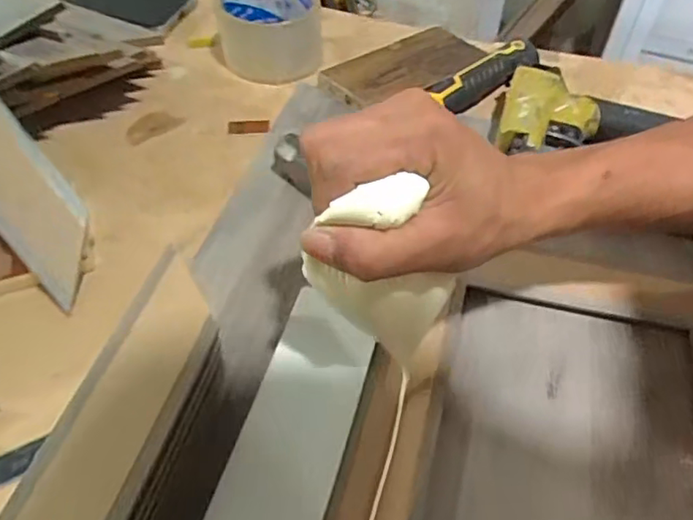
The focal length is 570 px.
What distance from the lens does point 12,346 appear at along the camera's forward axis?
0.362 m

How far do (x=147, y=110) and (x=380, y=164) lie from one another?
335 millimetres

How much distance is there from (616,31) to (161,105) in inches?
56.87

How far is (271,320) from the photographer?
1.186 ft

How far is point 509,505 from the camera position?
0.917 ft

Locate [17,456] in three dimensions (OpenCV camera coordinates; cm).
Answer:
(-16.8, 10.1, 31.7)

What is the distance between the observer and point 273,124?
0.487 metres

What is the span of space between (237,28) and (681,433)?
443 millimetres

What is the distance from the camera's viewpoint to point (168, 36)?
57.1cm

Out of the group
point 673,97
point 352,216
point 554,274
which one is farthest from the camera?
point 673,97

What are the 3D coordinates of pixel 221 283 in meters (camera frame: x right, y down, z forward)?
(-0.078, 0.015, 0.379)

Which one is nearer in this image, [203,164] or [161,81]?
[203,164]

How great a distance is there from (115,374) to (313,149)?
0.435ft

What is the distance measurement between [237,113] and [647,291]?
1.162ft

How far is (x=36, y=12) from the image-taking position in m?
0.421

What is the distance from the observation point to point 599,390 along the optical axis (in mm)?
322

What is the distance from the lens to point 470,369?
1.063ft

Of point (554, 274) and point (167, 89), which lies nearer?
point (554, 274)

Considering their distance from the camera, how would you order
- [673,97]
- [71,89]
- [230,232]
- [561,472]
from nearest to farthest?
[561,472] < [230,232] < [71,89] < [673,97]

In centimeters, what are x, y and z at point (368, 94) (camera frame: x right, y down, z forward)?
(2.0, -14.0, 49.2)

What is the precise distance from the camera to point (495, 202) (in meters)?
0.252

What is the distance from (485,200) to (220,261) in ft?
0.674

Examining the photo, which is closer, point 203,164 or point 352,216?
point 352,216
